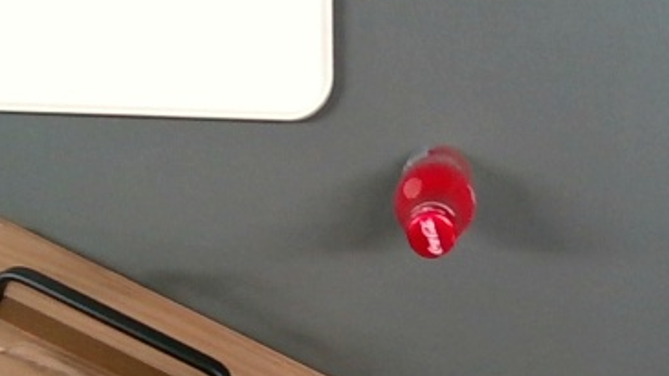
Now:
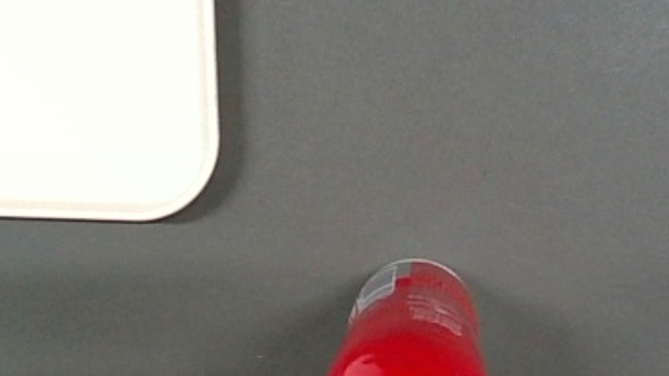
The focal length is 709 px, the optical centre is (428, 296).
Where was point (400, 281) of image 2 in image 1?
[430, 151]
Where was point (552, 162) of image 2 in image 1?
[513, 88]
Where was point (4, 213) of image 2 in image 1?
[211, 117]
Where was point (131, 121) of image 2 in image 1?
[282, 65]
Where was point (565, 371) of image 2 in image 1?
[521, 209]
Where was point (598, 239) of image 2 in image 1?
[539, 132]
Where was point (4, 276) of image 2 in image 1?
[208, 152]
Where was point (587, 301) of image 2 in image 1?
[533, 168]
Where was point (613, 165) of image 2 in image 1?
[546, 90]
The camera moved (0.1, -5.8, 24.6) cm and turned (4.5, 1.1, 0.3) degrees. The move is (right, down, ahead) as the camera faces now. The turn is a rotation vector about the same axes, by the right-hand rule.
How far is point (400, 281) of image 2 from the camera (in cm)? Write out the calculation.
In image 1: (430, 151)
Lens distortion: small
With the camera's turn undone = (430, 151) rotated by (-4.5, -1.1, -0.3) degrees = (416, 208)
Shift in y = 208 - 281 = -73 px
Pixels from centre = 208 - 296 = -88 px
Depth = (focal length * move down - pixels from centre * move ahead) / shift = (709 * (-5.8) - (-88) * 24.6) / (-73) = (-4112.2 - (-2164.8)) / (-73) = -1947.4 / (-73) = 26.7 cm
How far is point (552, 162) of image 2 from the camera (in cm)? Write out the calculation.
In image 1: (513, 88)
Lens distortion: small
With the camera's turn undone = (513, 88) rotated by (-4.5, -1.1, -0.3) degrees = (497, 147)
Shift in x = 497 - 552 = -55 px
Pixels from centre = 497 - 428 = 69 px
Depth = (focal length * move right - pixels from centre * move ahead) / shift = (709 * 0.1 - 69 * 24.6) / (-55) = (70.9 - 1697.4) / (-55) = -1626.5 / (-55) = 29.6 cm
